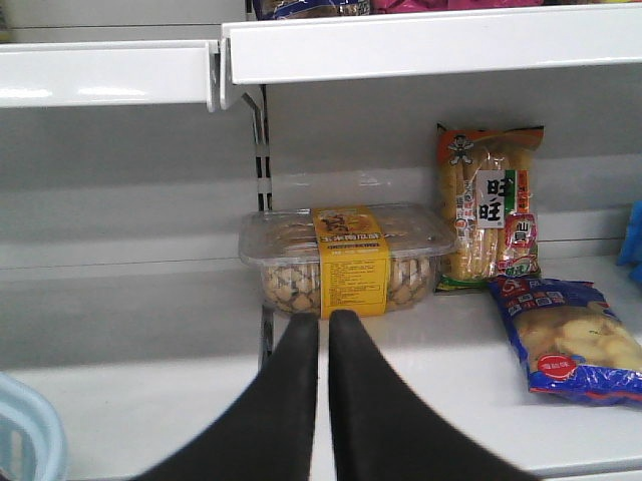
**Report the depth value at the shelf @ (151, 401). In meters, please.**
0.446

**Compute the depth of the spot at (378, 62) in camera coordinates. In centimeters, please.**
25.5

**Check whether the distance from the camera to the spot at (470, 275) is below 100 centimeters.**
Yes

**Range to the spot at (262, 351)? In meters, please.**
0.517

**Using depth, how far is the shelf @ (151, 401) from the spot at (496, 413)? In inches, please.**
11.7

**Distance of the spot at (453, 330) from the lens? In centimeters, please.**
52.8

